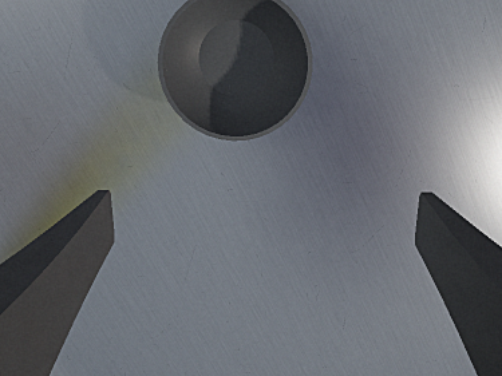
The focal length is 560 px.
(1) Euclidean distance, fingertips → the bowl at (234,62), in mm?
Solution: It's 245 mm.
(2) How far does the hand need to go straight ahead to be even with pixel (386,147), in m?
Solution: About 0.251 m along the axis.
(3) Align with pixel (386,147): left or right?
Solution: Right, I think.
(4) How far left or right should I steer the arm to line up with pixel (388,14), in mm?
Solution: Roughly 83 mm to the right for pixel (388,14).
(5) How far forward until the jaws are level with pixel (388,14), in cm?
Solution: About 25.3 cm, forward only.
